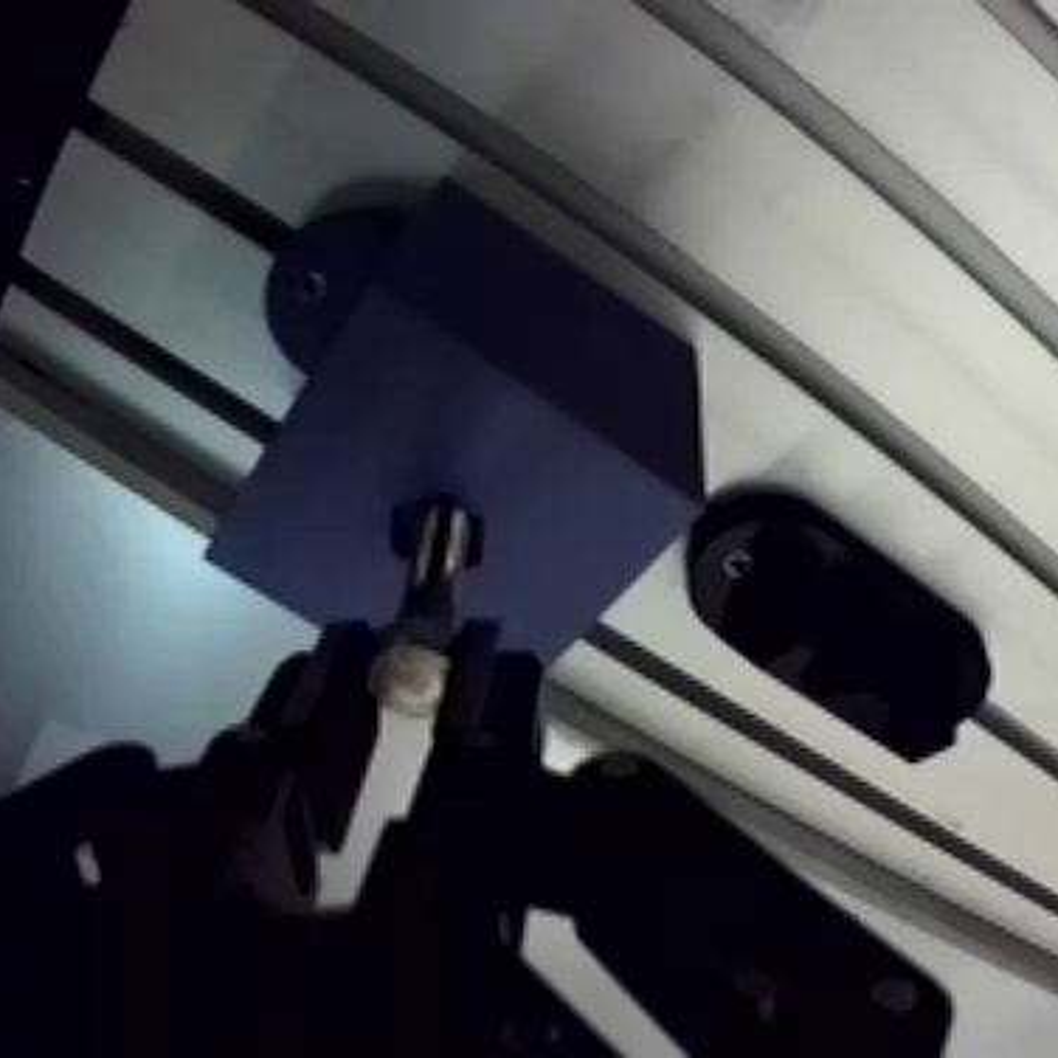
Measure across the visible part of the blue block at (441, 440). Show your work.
Physical span ~ 7.2 cm
Opposite edges: (322, 366), (642, 566)
Apparent span = sqrt((642 - 322)**2 + (566 - 366)**2) = 377 px
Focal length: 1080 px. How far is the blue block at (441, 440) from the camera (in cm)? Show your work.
Depth = focal length * physical span / apparent span = 1080 * 7.2 / 377 = 20.6 cm
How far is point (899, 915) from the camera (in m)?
0.37
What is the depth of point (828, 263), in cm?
24.4
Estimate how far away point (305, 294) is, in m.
0.24
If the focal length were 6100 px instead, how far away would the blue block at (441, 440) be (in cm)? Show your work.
Depth = focal length * physical span / apparent span = 6100 * 7.2 / 377 = 116.5 cm
